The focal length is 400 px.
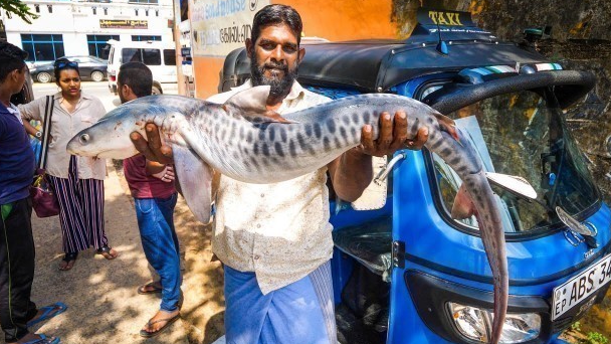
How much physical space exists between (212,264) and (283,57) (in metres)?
3.45

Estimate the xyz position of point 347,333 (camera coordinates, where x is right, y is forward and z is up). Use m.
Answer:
(0.29, 2.82, -1.14)

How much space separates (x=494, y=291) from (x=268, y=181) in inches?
44.2

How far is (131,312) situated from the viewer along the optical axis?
13.0 feet

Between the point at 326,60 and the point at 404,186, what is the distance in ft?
4.31

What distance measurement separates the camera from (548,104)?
272 centimetres

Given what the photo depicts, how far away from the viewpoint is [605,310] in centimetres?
370

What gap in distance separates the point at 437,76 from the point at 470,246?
1.02 meters

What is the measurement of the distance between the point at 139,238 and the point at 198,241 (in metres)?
0.84

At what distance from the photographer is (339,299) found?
3.05 meters

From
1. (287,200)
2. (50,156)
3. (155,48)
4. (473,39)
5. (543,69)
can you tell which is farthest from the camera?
(155,48)

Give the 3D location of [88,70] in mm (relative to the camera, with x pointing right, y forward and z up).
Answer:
(-14443, 26580, 6740)

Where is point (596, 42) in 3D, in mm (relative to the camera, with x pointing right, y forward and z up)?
(2695, 3676, 1197)

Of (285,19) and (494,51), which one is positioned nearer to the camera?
(285,19)

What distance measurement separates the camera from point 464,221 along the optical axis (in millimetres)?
2135

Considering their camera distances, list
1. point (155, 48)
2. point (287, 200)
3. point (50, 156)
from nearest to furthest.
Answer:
point (287, 200), point (50, 156), point (155, 48)

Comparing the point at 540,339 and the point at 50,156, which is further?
the point at 50,156

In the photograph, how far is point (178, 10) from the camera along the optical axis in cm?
1383

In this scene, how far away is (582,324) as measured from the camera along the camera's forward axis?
12.7 feet

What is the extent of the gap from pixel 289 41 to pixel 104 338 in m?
3.14

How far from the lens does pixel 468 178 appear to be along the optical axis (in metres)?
1.76

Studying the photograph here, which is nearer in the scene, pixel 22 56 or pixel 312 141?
pixel 312 141

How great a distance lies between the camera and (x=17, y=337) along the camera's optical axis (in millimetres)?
3402
